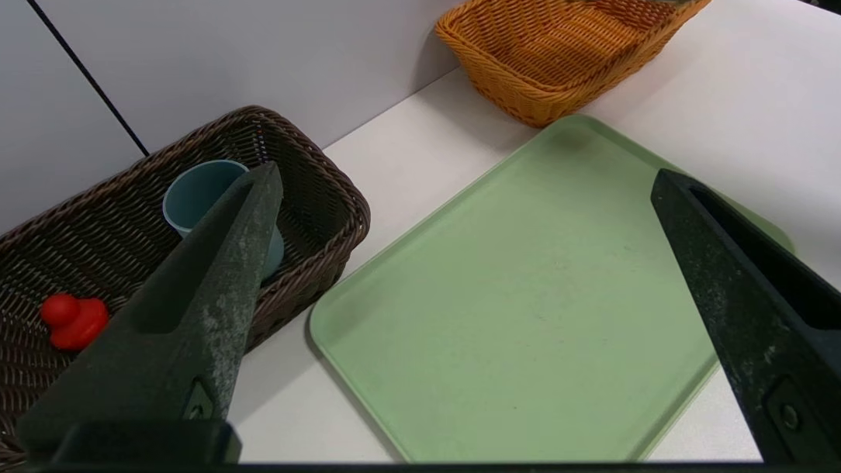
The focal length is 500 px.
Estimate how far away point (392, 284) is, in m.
0.465
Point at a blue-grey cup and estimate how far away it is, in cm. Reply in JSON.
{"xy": [199, 189], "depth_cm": 42.0}
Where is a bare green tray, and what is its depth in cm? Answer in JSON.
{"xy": [537, 303], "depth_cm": 44.0}
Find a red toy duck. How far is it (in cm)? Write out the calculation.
Location: (75, 318)
Endpoints: (68, 350), (77, 299)
Size in pixels = √((77 - 68)² + (350 - 299)²) = 52 px
Real size ≈ 4.2 cm
Depth = focal length · real size / size in pixels = 500 · 4.2 / 52 = 40.4 cm
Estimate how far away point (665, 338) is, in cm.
41.0
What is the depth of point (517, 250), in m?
0.475
